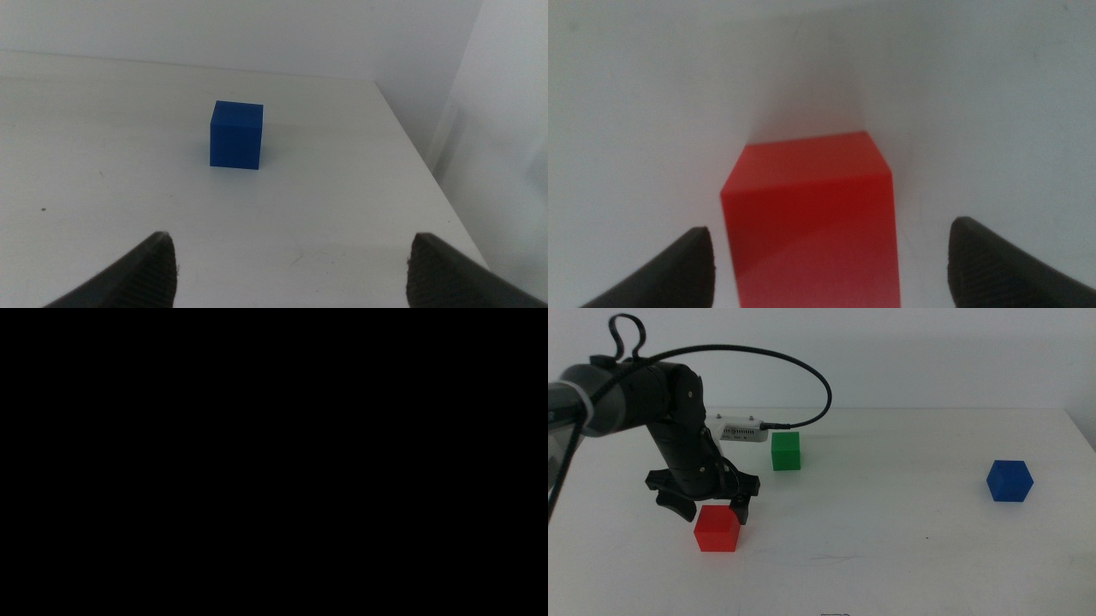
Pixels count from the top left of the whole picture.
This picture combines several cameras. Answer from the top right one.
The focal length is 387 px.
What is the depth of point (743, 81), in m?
0.16
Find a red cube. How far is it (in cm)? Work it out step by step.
Position in the image: (808, 217)
Edges: (727, 229), (894, 218)
Size in pixels = sqrt((894 - 727)^2 + (229 - 218)^2) = 167 px
Real size: about 4.9 cm
Distance from the camera = focal length * real size / size in pixels = 387 * 4.9 / 167 = 11.4 cm
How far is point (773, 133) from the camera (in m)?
0.16
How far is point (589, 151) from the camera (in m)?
0.16
